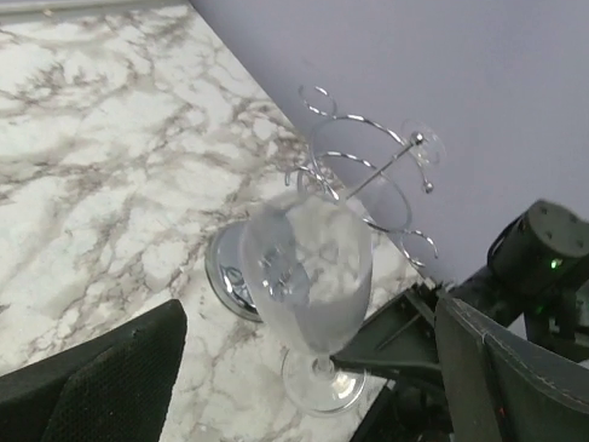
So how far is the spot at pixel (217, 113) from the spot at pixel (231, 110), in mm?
31 millimeters
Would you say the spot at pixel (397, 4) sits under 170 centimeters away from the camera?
yes
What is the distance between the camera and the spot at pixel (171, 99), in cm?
74.8 centimeters
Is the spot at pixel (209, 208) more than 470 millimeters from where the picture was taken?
yes
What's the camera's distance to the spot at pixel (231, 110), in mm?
810 millimeters
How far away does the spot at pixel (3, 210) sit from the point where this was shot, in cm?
52.8 centimeters
